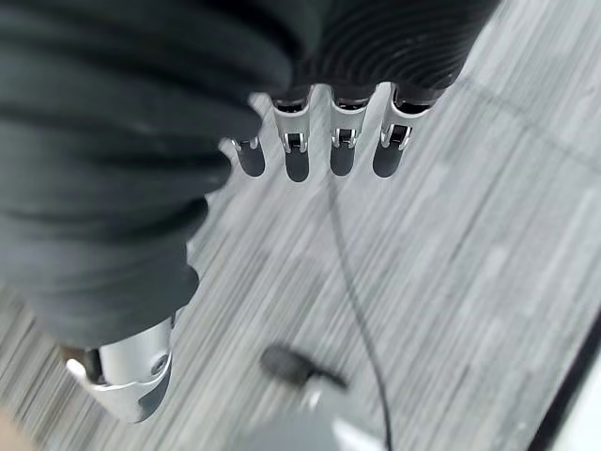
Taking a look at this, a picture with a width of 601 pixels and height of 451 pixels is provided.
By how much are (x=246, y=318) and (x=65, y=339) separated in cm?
48.5

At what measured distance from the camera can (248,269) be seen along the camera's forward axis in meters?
0.559

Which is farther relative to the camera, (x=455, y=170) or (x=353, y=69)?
(x=455, y=170)

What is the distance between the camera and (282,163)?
0.570m

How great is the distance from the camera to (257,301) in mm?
555

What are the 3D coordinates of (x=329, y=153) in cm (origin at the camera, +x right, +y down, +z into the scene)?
(8.2, -16.6, 56.9)

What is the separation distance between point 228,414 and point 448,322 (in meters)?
0.437

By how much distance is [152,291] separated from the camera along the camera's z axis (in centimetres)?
8.4

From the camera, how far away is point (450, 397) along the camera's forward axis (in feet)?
1.766

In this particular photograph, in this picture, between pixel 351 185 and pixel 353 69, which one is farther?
pixel 351 185

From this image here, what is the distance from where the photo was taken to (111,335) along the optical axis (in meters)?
0.088

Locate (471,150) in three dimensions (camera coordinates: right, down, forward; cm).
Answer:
(35.0, -16.9, 56.0)

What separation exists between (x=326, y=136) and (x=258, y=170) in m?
0.421

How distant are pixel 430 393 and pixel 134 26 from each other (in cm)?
65.0

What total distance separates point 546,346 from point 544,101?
0.462 m

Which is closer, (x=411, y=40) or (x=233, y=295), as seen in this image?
(x=411, y=40)

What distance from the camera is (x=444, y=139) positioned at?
0.562 m

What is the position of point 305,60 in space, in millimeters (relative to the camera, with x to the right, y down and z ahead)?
(5, -43, 72)

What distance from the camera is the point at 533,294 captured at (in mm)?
547

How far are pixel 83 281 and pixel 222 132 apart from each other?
0.048 m

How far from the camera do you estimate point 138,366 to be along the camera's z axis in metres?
0.151
